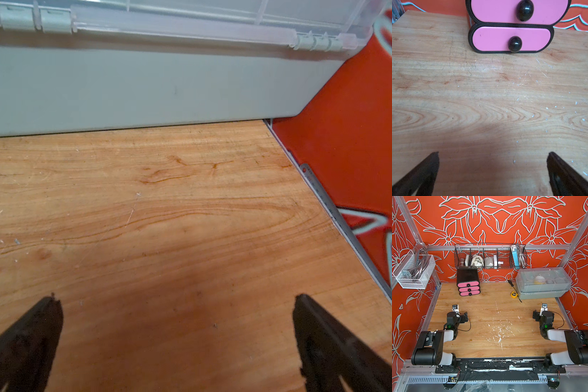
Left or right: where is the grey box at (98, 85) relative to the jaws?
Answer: Left
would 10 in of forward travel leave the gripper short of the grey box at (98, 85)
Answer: No
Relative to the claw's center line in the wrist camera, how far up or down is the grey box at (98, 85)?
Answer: Up 2.3 in
